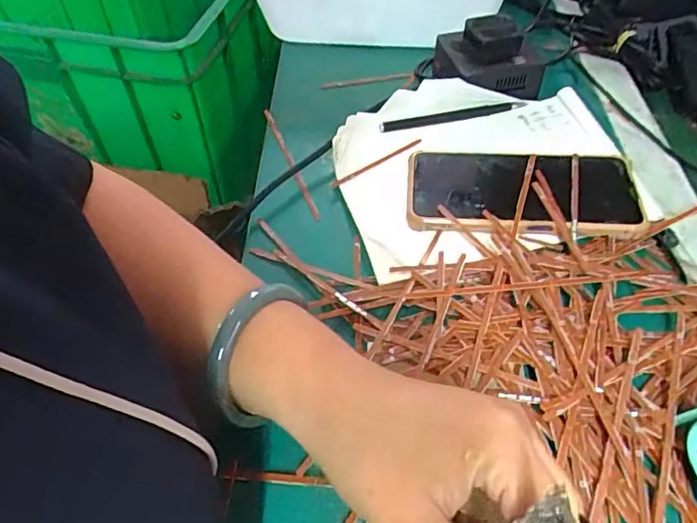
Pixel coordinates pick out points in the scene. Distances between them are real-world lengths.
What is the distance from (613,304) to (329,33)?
382mm

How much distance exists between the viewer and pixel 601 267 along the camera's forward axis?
0.353 metres

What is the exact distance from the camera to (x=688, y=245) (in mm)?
380

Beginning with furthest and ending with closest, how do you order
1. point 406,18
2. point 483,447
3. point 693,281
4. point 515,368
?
1. point 406,18
2. point 693,281
3. point 515,368
4. point 483,447

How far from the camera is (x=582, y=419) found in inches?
11.30

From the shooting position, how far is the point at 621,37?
1.658 feet

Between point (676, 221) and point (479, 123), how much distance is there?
17.0cm

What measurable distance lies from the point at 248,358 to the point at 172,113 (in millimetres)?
565

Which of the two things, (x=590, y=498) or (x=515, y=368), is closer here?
(x=590, y=498)

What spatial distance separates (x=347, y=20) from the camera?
20.60 inches

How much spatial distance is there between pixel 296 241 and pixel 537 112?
9.37 inches

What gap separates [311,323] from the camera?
0.864ft

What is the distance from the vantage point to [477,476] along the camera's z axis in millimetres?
195

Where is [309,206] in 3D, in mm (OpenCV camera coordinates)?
(-30, -42, 416)

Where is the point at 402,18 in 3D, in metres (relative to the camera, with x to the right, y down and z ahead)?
(0.051, -0.230, 0.513)

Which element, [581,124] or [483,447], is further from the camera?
[581,124]

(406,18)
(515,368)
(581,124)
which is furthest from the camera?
(406,18)

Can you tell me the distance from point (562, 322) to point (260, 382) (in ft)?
0.591

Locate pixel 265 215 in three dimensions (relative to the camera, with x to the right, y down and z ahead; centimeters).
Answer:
(-6.3, -3.5, 41.2)

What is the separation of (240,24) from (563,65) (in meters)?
0.583

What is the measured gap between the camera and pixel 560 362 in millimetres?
306

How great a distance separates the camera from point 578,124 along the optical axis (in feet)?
1.466

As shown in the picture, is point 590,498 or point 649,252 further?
point 649,252
